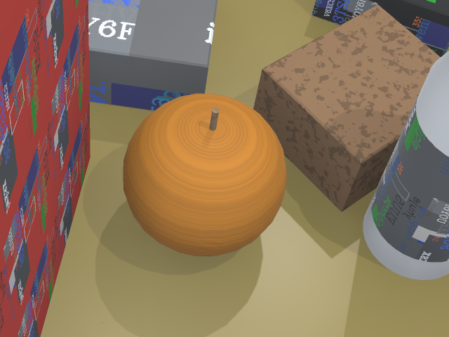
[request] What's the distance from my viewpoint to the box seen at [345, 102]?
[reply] 36.9 cm
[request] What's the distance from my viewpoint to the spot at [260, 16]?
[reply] 44.7 cm
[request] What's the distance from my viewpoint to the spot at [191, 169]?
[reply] 31.7 cm
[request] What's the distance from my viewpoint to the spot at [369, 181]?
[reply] 37.7 cm
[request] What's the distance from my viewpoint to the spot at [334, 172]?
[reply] 37.0 cm
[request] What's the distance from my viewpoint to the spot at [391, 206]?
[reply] 34.4 cm
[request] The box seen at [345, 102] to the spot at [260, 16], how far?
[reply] 9.8 cm
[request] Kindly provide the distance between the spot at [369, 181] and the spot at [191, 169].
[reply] 9.5 cm
